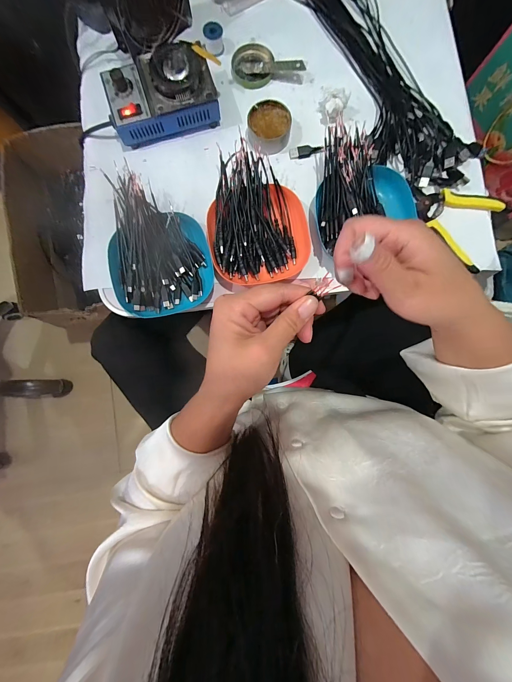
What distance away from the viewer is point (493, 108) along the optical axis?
599 mm

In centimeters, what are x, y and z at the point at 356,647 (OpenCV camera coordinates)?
(5.4, 16.4, 14.6)

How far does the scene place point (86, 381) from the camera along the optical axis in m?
0.95

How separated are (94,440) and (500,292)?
1.35 metres

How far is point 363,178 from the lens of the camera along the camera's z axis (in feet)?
1.23

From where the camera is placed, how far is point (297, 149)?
0.42m

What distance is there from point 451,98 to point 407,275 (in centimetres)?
44.4

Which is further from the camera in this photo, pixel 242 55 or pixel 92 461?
pixel 92 461

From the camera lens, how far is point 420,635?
0.468ft

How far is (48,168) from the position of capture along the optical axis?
706 millimetres

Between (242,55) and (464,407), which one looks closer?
(464,407)

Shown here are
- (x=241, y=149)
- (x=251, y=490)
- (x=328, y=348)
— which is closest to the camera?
(x=251, y=490)

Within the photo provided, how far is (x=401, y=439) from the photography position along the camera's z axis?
25.4 centimetres

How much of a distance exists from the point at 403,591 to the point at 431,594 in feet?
0.05

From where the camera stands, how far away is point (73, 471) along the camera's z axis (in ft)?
2.96

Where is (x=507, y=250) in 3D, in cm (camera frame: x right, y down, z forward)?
(66.4, -23.9, 72.3)

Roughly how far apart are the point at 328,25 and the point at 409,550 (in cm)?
68.8

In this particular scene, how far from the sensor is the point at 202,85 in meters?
0.38

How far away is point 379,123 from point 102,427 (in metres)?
1.13

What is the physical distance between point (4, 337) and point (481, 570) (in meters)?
1.20

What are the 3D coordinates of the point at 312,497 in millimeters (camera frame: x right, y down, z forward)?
(46, 126, 220)

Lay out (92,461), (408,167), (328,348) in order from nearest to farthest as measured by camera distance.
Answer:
(408,167)
(328,348)
(92,461)

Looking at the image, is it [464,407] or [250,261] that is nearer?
[464,407]
